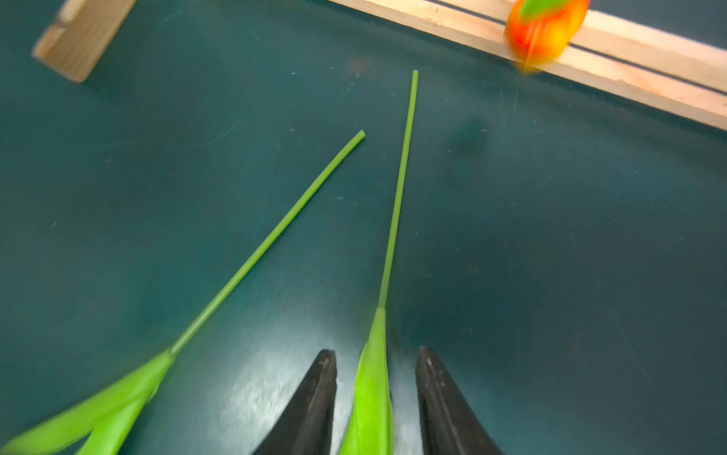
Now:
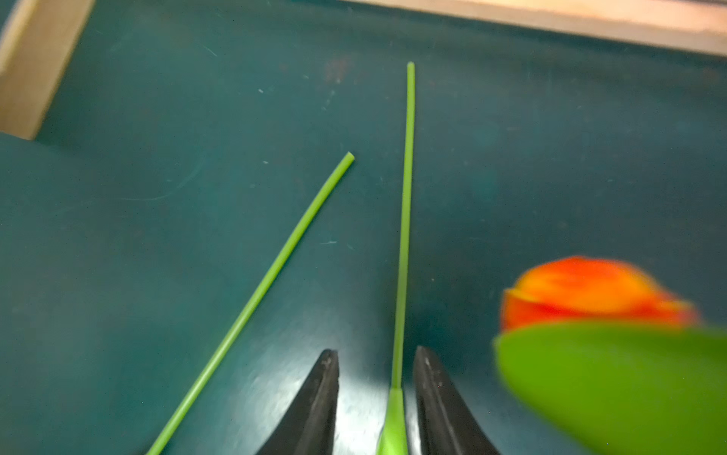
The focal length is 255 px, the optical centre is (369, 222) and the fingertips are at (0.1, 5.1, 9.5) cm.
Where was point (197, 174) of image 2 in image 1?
[231, 131]
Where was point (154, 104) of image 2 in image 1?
[198, 69]
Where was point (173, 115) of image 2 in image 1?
[215, 80]
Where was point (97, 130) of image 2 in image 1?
[144, 83]
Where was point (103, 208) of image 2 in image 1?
[144, 149]
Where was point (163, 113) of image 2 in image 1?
[206, 77]
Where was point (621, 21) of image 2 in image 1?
[565, 64]
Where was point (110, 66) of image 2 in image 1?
[162, 31]
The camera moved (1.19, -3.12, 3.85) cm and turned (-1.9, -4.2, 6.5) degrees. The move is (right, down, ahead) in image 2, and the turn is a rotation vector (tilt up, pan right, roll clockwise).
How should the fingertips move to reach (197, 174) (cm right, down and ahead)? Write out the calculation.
In image 1: (231, 131)
Lens distortion: small
Corrected for the turn = (231, 131) rotated by (1.9, 4.2, -6.5) degrees = (243, 140)
Disparity in x = 243 - 197 = 46 px
Pixels from centre = 243 - 369 = -126 px
Depth = (focal length * move right - pixels from centre * move ahead) / disparity = (255 * 1.19 - (-126) * 3.85) / 46 = (303.45 - (-485.1)) / 46 = 788.55 / 46 = 17.1 cm
Right of the camera ≈ -11.6 cm
Down from the camera ≈ -3.0 cm
From the fingertips = (right, down, depth) - fingertips = (-11.6, -3.0, 17.1) - (0.1, 5.1, 9.5) = (-11.7, -8.1, 7.6) cm
Is that point where the fingertips would close? no
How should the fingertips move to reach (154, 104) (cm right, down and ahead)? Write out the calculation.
In image 1: (198, 69)
Lens distortion: small
Corrected for the turn = (198, 69) rotated by (1.9, 4.2, -6.5) degrees = (205, 84)
Disparity in x = 205 - 154 = 51 px
Pixels from centre = 205 - 369 = -164 px
Depth = (focal length * move right - pixels from centre * move ahead) / disparity = (255 * 1.19 - (-164) * 3.85) / 51 = (303.45 - (-631.4)) / 51 = 934.85 / 51 = 18.3 cm
Right of the camera ≈ -15.6 cm
Down from the camera ≈ -7.9 cm
From the fingertips = (right, down, depth) - fingertips = (-15.6, -7.9, 18.3) - (0.1, 5.1, 9.5) = (-15.7, -13.0, 8.8) cm
Is that point where the fingertips would close? no
